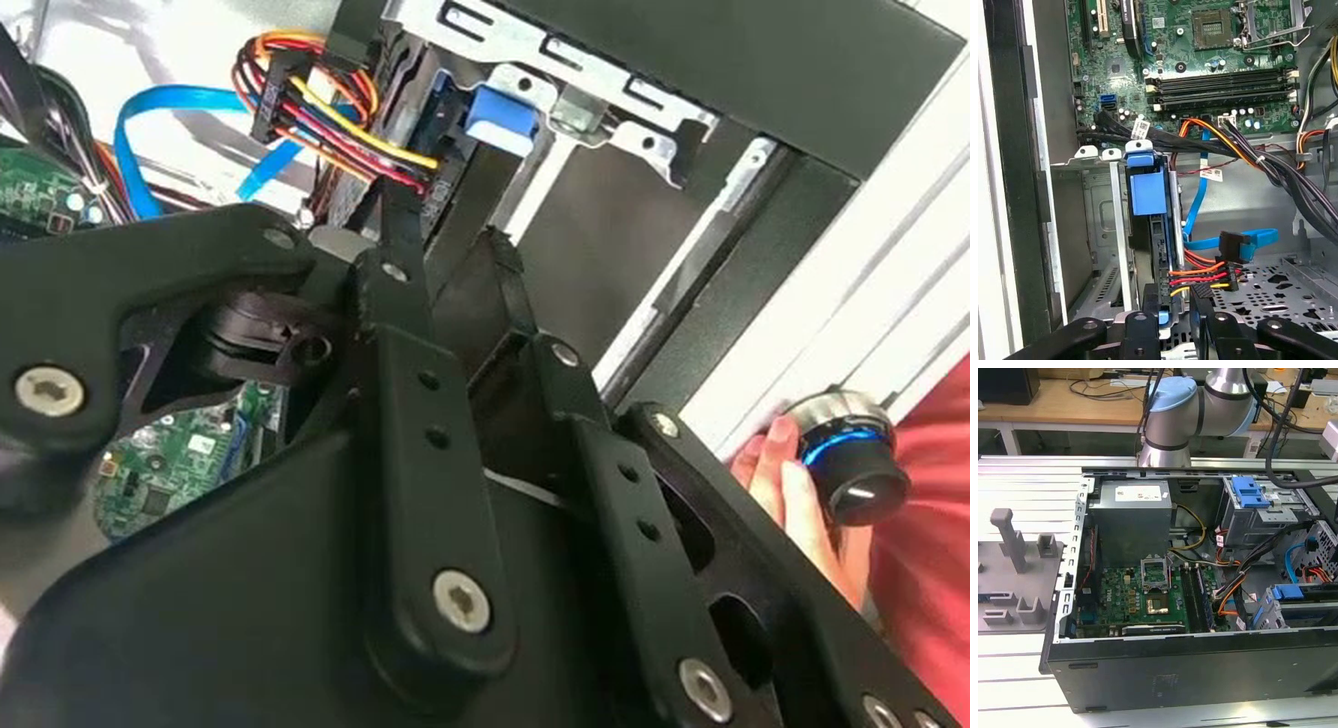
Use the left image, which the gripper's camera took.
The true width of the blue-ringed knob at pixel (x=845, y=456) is 5.4 centimeters.
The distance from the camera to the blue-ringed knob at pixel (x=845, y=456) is 40.7 centimeters.
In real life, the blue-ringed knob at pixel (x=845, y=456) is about 7.7 centimeters long.
